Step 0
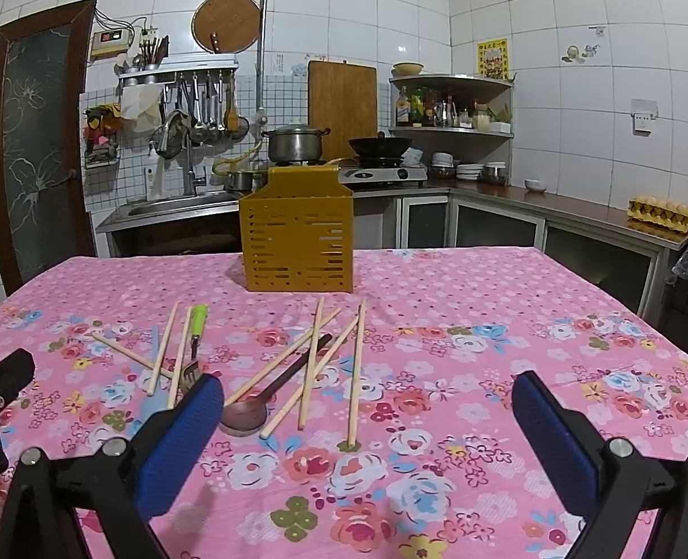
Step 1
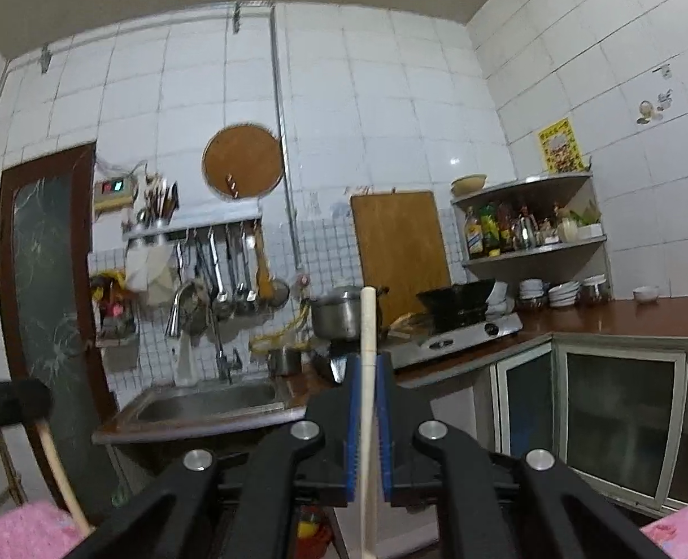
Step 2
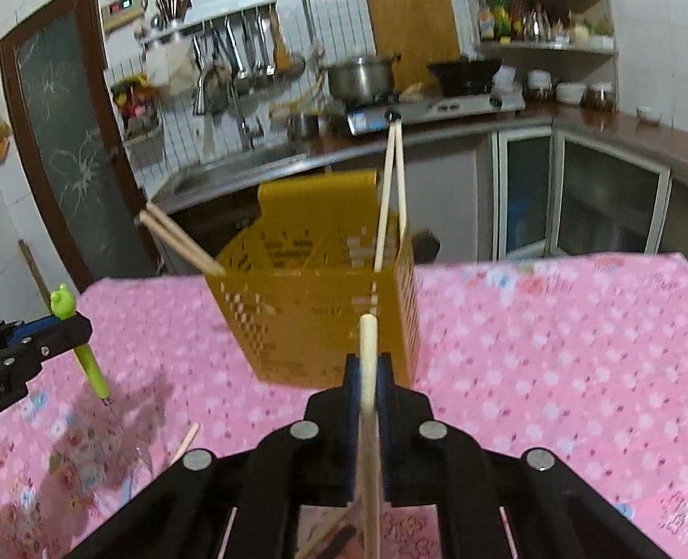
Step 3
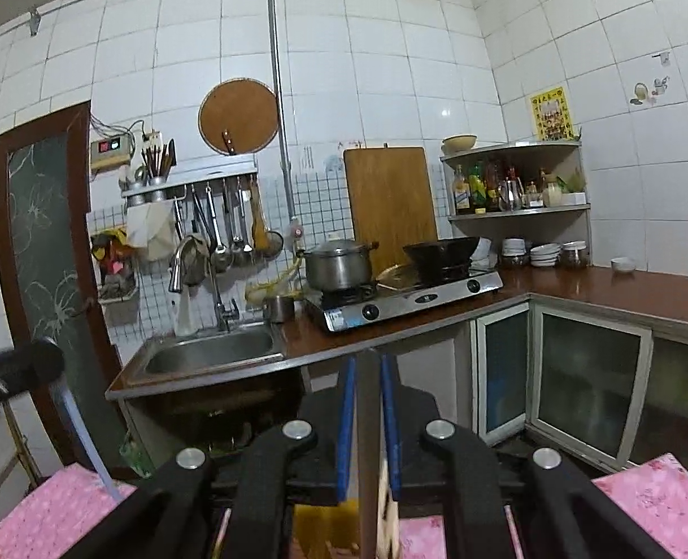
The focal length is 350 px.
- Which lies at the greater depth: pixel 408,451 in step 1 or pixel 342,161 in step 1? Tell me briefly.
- Pixel 342,161 in step 1, I'd say.
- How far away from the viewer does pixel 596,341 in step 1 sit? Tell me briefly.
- 893 millimeters.
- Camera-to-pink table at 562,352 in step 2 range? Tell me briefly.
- Close to 267 millimeters.
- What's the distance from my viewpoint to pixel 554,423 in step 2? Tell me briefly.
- Roughly 216 millimeters from the viewpoint.
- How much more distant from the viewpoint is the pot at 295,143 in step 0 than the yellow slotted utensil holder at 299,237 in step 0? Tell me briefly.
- 940 millimeters.
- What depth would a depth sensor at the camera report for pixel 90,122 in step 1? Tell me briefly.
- I'd estimate 1222 millimeters.
